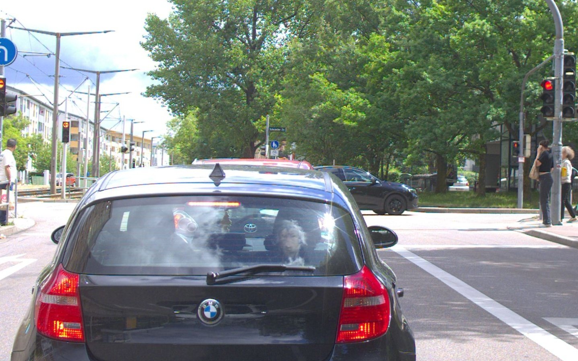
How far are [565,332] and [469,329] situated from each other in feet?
2.69

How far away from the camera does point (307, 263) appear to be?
19.8ft

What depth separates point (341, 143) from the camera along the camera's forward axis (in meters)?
70.9

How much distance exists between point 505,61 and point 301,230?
50.7 m

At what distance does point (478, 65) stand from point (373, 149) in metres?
10.8

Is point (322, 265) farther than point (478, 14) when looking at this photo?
No

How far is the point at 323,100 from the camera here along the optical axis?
232 ft

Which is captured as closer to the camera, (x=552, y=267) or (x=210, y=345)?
(x=210, y=345)

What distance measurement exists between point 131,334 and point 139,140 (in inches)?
2421

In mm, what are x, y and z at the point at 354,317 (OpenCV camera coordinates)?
(258, 535, 5433)

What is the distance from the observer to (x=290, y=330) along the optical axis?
17.6 ft

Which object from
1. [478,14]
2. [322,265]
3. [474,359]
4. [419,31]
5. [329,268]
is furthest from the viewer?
[419,31]

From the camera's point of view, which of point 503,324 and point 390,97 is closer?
point 503,324

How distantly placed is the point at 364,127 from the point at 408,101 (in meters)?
4.58

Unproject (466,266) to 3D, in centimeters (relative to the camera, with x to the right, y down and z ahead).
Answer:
(246, 119, 1913)

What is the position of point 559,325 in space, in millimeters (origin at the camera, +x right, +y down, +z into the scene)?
(2454, 1306, 12550)

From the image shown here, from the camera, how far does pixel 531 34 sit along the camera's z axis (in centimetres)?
5648

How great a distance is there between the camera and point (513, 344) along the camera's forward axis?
36.7ft

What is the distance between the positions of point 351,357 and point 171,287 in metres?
0.74

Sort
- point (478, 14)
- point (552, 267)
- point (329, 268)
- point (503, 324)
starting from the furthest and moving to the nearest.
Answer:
point (478, 14) → point (552, 267) → point (503, 324) → point (329, 268)

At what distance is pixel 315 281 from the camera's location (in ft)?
18.0

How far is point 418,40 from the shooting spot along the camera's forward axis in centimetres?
5983

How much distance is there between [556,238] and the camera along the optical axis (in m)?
25.5
